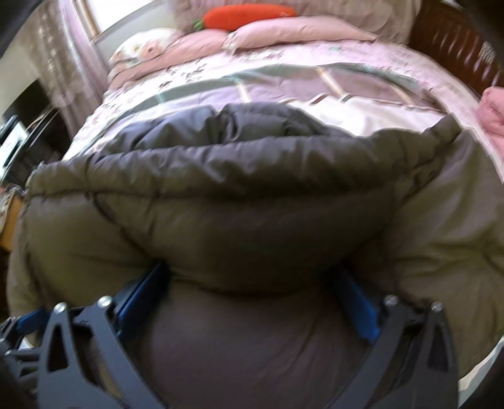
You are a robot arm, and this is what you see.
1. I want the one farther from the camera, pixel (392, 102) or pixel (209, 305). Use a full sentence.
Looking at pixel (392, 102) and pixel (209, 305), the one further back is pixel (392, 102).
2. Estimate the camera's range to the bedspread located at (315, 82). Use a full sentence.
The bedspread located at (315, 82) lies at roughly 13.7 inches from the camera.
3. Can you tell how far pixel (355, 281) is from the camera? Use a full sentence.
The depth of pixel (355, 281) is 3.0 inches.
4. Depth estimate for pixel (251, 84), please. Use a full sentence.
Along the camera's viewing axis, pixel (251, 84) is 15.3 inches out.
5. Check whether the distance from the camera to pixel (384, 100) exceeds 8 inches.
yes
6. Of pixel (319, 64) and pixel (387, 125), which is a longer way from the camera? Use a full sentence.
Of the two, pixel (319, 64) and pixel (387, 125), the farther is pixel (319, 64).
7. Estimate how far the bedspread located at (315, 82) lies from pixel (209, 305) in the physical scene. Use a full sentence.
The estimated distance from the bedspread located at (315, 82) to pixel (209, 305) is 17.6 inches.
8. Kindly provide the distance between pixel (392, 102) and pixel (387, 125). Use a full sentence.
The actual distance between pixel (392, 102) and pixel (387, 125) is close to 5.0 inches.
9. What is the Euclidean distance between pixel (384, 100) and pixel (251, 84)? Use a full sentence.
The distance from pixel (384, 100) to pixel (251, 84) is 12.0 inches.
